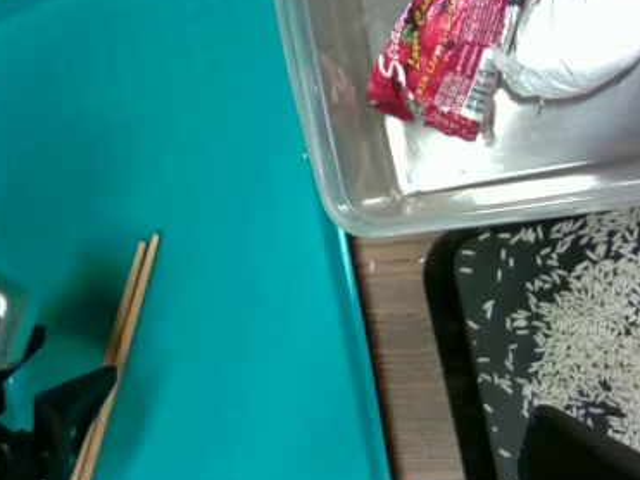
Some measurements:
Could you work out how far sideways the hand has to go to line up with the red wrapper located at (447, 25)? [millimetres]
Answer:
About 92 millimetres to the right, I think.
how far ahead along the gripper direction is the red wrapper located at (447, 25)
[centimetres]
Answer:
20.8 centimetres more.
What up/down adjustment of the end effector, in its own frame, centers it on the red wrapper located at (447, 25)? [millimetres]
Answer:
Move the gripper 49 millimetres up.
